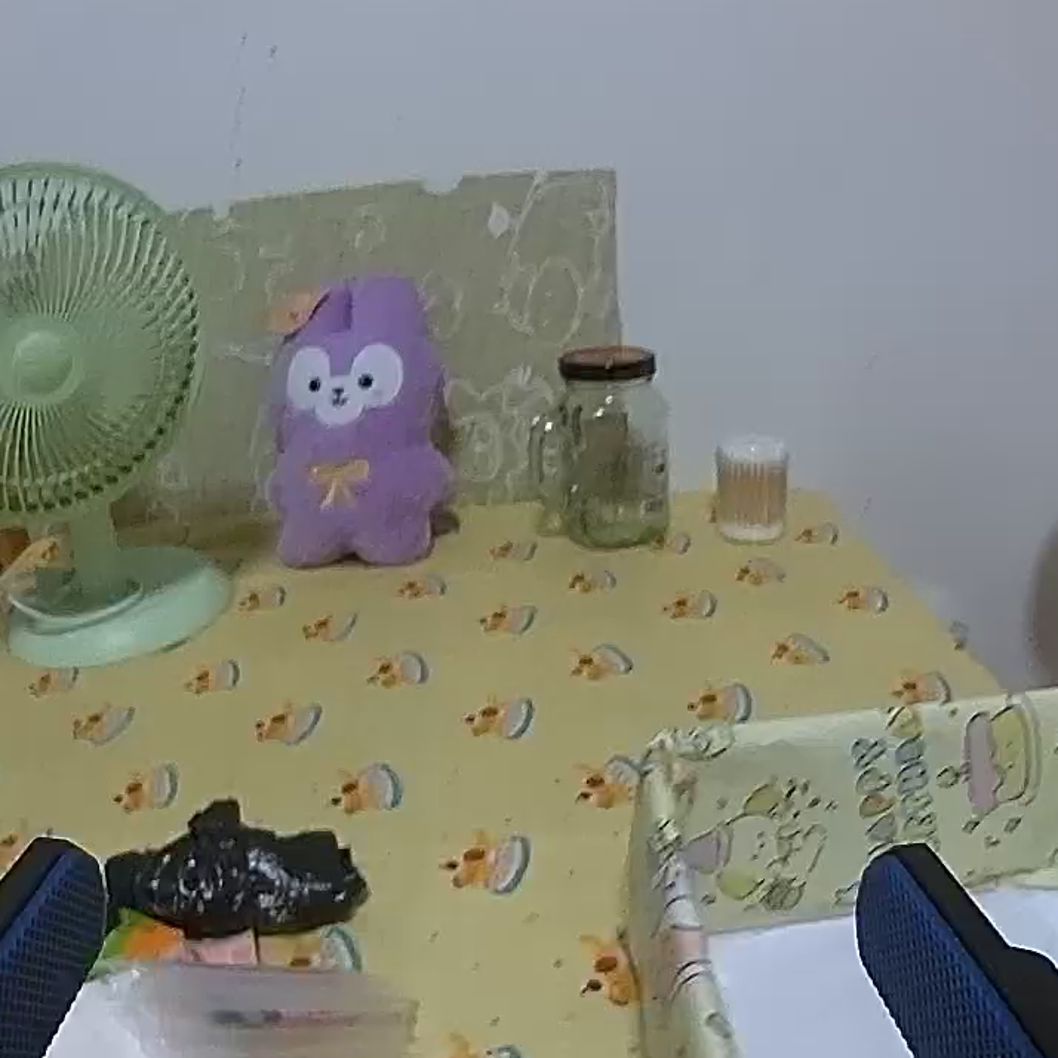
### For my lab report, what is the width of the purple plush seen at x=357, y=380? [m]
0.119 m

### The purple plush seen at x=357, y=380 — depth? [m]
0.655 m

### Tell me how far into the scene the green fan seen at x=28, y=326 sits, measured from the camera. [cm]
43.9 cm

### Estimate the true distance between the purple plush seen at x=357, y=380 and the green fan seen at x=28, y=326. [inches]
10.5 in

